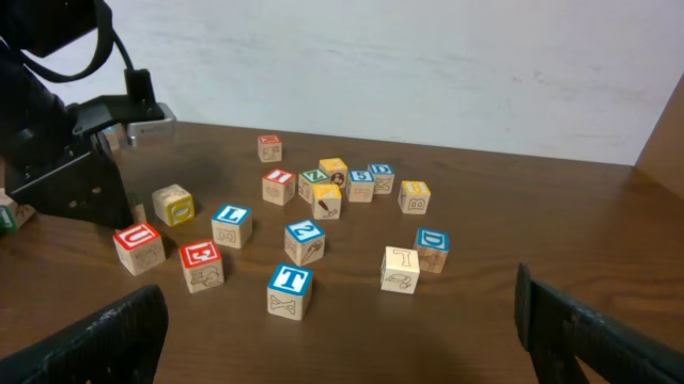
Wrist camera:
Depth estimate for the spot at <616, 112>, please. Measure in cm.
60.2
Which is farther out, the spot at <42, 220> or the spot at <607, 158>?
spot at <607, 158>
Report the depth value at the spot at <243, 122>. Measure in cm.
61.3
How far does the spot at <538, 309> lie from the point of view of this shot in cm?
8.7
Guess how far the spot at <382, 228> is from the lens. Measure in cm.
40.4
